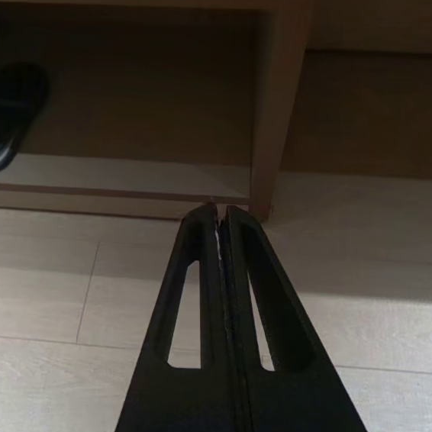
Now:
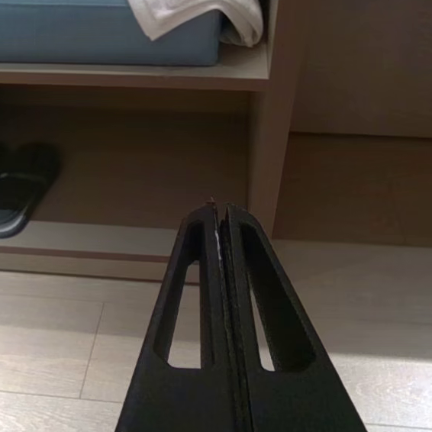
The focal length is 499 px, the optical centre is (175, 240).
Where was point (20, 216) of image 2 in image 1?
[6, 149]
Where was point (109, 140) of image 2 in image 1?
[101, 59]
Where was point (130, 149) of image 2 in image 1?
[124, 71]
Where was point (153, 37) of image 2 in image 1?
out of view
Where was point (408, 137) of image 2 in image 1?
[430, 54]
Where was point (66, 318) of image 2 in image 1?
[60, 259]
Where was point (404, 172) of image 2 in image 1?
[423, 96]
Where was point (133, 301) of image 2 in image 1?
[129, 240]
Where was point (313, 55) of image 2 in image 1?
out of view
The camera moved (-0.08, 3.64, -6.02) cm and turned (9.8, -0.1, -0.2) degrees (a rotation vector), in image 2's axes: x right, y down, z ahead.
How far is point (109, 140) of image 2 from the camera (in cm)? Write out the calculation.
Same point in image 1: (101, 59)
Lens distortion: small
Without the rotation = (101, 59) rotated by (-9.8, 0.1, 0.2) degrees = (106, 151)
Disparity in y = 151 - 140 = 11 px
Pixels from centre = 151 - 240 = -89 px
Depth = (focal length * move down - pixels from centre * move ahead) / disparity = (499 * 3.64 - (-89) * (-6.02)) / 11 = (1816.36 - 535.78) / 11 = 1280.58 / 11 = 116.4 cm
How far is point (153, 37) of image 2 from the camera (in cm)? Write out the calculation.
Same point in image 1: out of view, so can't triangulate
Depth: about 63.8 cm
